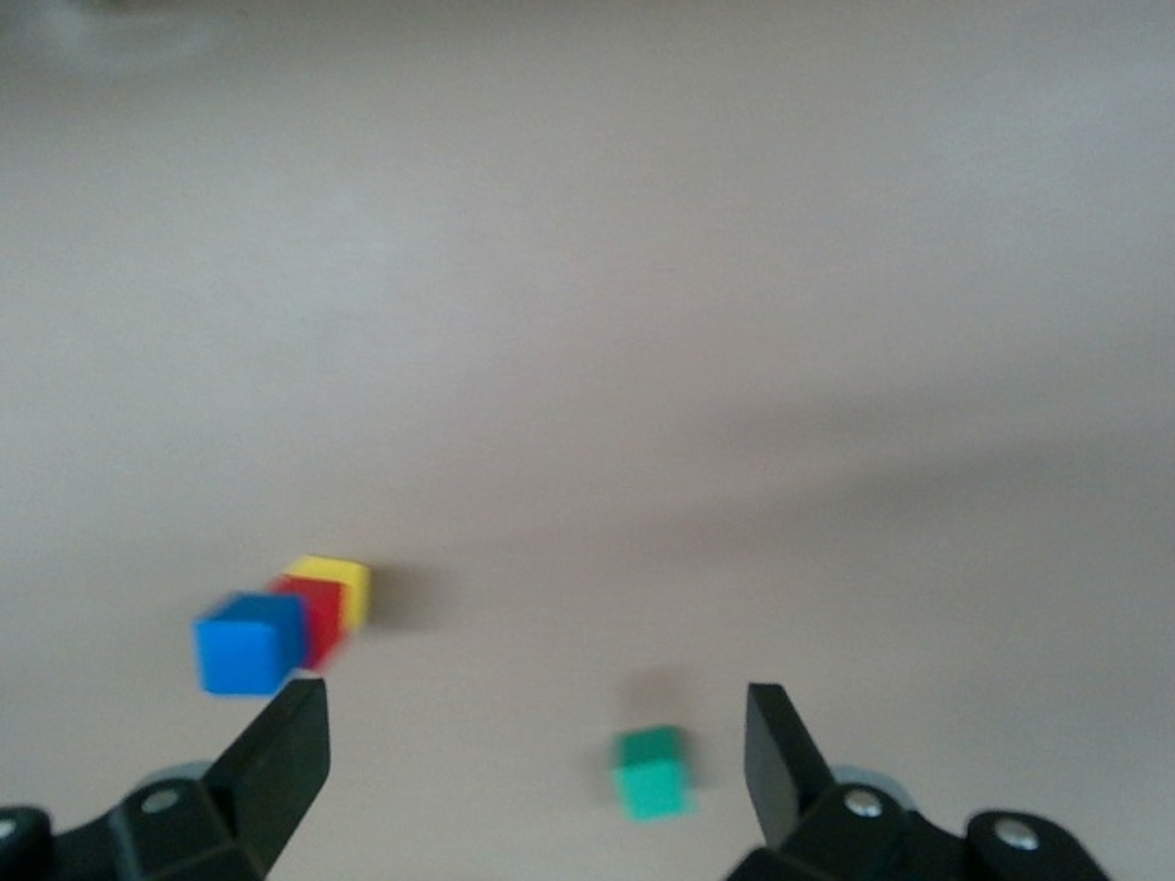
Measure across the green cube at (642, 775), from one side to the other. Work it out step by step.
Real size ≈ 5.4 cm
Edge pixels: (616, 779), (685, 769)
Size in the image = sqrt((685 - 616)^2 + (779 - 769)^2) = 70 px
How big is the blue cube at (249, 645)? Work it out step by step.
Real size ≈ 6.4 cm
Edge pixels: (249, 593), (249, 694)
Size in the image = 694 - 593 = 101 px
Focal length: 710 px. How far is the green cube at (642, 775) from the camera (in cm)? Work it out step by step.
Distance from the camera = focal length * real size / size in the image = 710 * 5.4 / 70 = 54.8 cm
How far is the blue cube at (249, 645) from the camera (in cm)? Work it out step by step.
Distance from the camera = focal length * real size / size in the image = 710 * 6.4 / 101 = 45.0 cm
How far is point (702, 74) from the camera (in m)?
0.502
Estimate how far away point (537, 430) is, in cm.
55.3
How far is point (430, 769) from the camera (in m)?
0.612
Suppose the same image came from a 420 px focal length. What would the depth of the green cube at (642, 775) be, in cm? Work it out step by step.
Distance from the camera = focal length * real size / size in the image = 420 * 5.4 / 70 = 32.4 cm
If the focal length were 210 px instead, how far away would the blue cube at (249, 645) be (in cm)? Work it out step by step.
Distance from the camera = focal length * real size / size in the image = 210 * 6.4 / 101 = 13.3 cm
